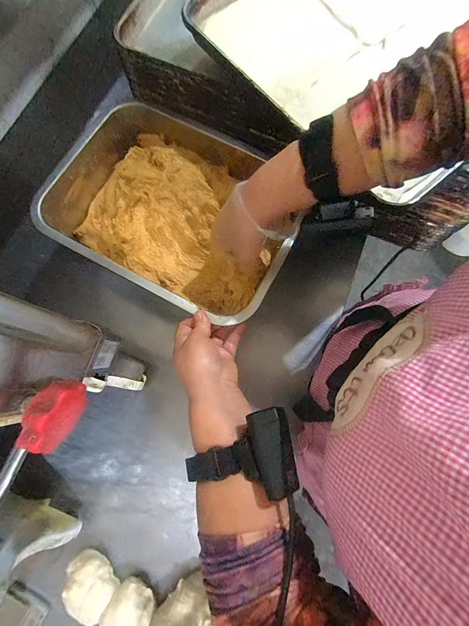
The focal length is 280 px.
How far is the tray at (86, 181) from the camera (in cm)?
43.3
